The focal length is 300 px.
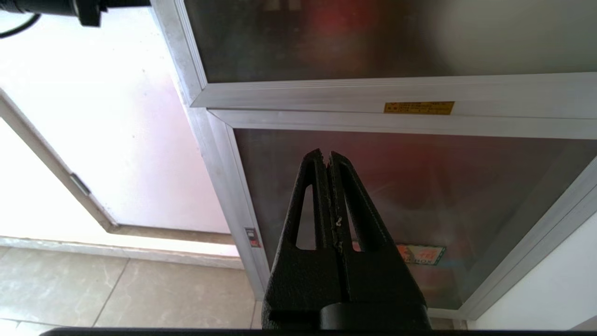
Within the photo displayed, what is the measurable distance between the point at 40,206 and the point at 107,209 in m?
0.24

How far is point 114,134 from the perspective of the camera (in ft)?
2.78

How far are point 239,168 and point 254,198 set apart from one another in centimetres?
8.7

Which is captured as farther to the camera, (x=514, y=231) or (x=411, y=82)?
(x=514, y=231)

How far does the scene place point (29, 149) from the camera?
896 millimetres

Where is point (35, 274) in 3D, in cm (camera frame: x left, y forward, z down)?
(113.7, 129.2, 45.1)

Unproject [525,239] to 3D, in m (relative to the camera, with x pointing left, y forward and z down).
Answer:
(-0.435, 0.595, 0.138)

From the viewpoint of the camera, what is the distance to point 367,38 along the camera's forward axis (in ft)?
1.20

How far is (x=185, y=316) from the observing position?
115.4 cm

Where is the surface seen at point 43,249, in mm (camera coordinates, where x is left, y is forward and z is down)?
(1162, 1357, 361)

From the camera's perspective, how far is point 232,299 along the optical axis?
46.66 inches

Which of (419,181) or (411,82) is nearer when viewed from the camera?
(411,82)

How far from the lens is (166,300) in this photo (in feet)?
3.93

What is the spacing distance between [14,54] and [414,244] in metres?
1.00

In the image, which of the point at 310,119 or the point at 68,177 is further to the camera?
the point at 68,177

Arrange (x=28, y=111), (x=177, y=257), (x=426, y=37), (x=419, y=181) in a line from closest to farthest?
(x=426, y=37), (x=419, y=181), (x=28, y=111), (x=177, y=257)

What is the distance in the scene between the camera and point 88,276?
4.183ft

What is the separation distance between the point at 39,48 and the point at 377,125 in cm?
76.5

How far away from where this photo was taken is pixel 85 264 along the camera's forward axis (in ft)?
4.30

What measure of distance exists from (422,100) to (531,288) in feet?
1.82

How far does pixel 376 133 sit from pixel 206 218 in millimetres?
825

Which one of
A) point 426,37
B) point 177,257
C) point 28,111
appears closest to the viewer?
point 426,37

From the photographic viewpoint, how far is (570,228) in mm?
535
